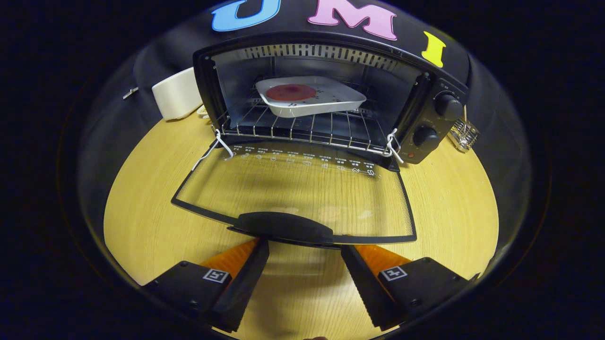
- Now determine: the black toaster oven at column 425, row 118 or the white square dish at column 330, row 101, which is farther from the camera?
= white square dish
- please estimate depth for pixel column 296, row 157
Answer in cm. Digits only.
= 21.7
- Estimate depth: pixel column 404, row 95. Answer in cm. Digits only.
= 12.7
- Along the viewing direction, how far away is pixel column 269, row 256? Answer in cm. Digits only.
= 13.3
